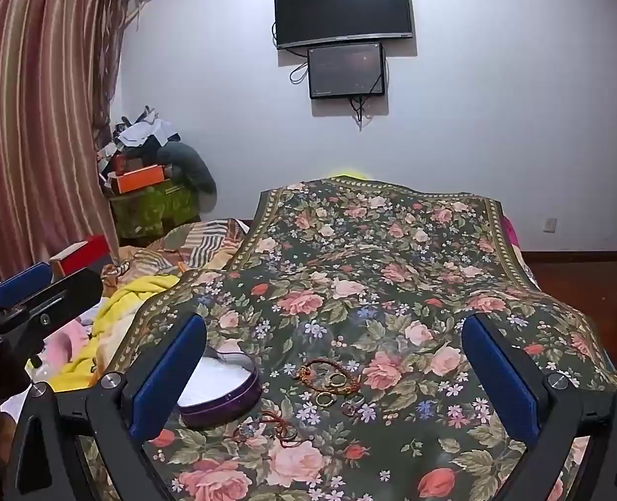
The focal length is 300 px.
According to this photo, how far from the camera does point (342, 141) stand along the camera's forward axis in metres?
1.581

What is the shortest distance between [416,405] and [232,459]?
179 mm

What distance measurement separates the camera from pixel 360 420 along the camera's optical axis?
26.3cm

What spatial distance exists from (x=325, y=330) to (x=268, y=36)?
1.706 metres

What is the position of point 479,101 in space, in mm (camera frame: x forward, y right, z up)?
(1264, 882, 772)

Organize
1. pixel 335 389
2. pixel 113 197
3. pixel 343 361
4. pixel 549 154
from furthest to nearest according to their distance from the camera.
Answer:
pixel 113 197 → pixel 549 154 → pixel 343 361 → pixel 335 389

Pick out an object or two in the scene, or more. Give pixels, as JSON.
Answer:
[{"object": "rings", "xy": [326, 398]}, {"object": "bracelet", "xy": [324, 371]}]

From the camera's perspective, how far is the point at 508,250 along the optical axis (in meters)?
0.711

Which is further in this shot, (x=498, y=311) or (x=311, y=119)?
(x=311, y=119)

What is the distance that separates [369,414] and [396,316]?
14.3 centimetres

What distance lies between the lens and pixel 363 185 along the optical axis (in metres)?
0.987

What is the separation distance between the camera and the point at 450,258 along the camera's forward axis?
70.9cm

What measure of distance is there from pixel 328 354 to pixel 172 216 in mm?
1584

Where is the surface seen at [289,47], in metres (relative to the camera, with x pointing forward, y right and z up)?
(1.388, -0.124, 1.096)

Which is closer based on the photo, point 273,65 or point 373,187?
point 373,187

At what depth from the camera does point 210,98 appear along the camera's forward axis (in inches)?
65.62

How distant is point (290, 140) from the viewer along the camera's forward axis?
165.6 cm

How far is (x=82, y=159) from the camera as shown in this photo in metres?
1.478
